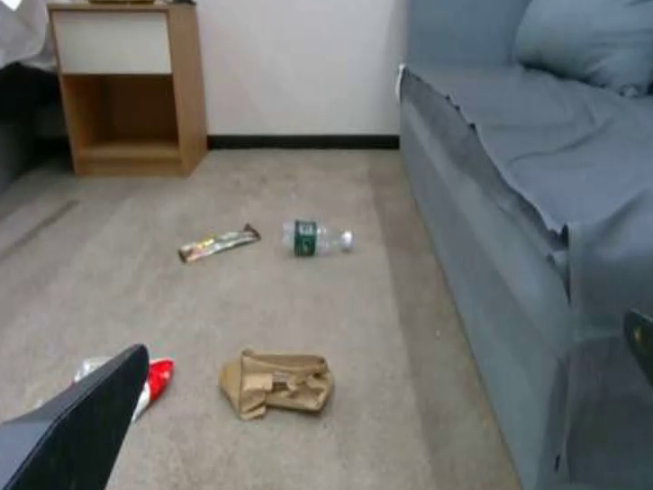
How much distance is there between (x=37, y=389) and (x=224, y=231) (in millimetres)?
568

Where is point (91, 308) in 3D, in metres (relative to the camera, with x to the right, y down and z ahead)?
(-0.483, 0.099, 0.932)

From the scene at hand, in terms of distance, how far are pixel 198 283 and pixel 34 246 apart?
491mm

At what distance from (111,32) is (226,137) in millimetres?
540

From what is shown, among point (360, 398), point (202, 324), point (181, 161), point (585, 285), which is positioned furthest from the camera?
point (181, 161)

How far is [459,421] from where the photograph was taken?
2.167ft

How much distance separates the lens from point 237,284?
1.007m

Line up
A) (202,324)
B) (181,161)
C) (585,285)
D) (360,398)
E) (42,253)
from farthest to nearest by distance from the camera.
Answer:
(181,161), (42,253), (202,324), (360,398), (585,285)

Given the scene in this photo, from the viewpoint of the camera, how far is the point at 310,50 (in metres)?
1.798

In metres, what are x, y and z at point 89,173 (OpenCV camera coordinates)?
(-0.847, -0.192, 1.630)

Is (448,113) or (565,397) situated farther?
(448,113)

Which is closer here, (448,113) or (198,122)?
(448,113)

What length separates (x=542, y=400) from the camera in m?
0.470

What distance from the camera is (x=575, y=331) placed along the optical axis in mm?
393

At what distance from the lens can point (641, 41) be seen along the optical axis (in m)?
0.987

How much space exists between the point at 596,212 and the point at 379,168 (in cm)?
128.9

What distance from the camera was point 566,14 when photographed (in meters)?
1.198

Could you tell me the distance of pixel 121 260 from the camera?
3.611ft

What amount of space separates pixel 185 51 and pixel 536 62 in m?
1.199

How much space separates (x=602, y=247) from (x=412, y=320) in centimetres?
52.2

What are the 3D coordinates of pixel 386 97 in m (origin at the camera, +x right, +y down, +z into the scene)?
(0.252, -0.459, 1.850)

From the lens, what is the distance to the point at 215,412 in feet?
2.258

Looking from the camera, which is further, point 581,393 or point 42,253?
point 42,253
